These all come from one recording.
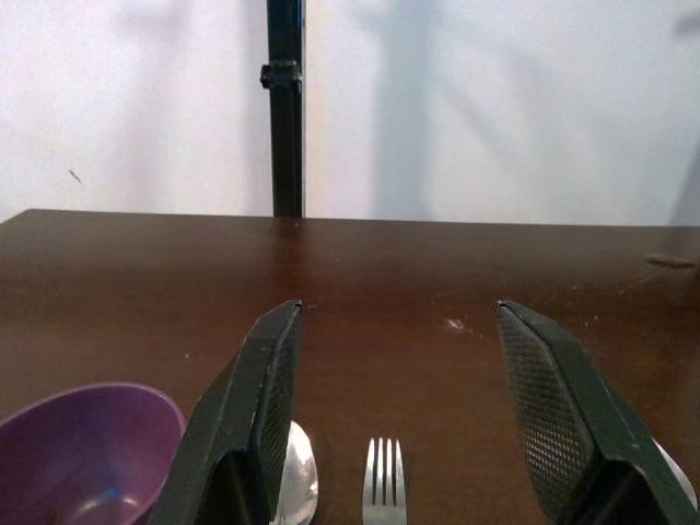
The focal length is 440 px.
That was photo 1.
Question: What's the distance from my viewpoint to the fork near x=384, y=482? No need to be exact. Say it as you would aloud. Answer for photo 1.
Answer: Ten inches.

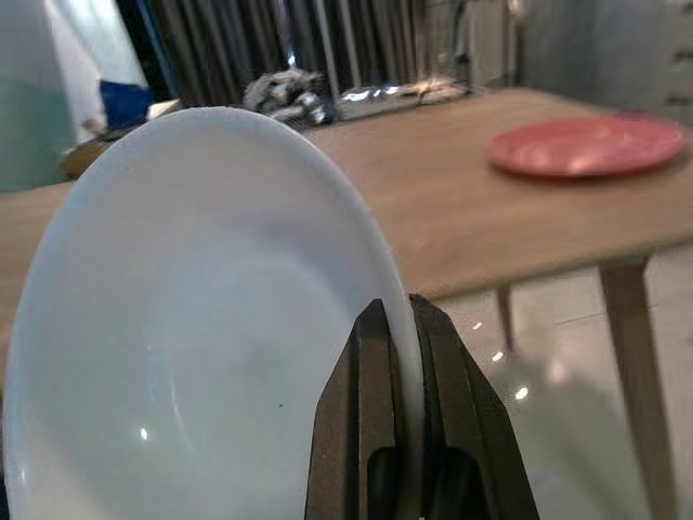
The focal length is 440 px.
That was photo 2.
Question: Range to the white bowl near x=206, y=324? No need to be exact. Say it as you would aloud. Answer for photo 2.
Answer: Six inches.

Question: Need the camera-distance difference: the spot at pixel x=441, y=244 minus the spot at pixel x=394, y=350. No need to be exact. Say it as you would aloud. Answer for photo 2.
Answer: Twelve inches.

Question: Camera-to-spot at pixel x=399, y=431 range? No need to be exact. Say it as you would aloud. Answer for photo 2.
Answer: Three inches.

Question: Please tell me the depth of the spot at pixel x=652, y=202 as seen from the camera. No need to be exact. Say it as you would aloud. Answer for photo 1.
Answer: Thirty-five inches.

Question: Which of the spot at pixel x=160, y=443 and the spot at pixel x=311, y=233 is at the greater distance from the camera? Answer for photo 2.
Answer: The spot at pixel x=160, y=443.

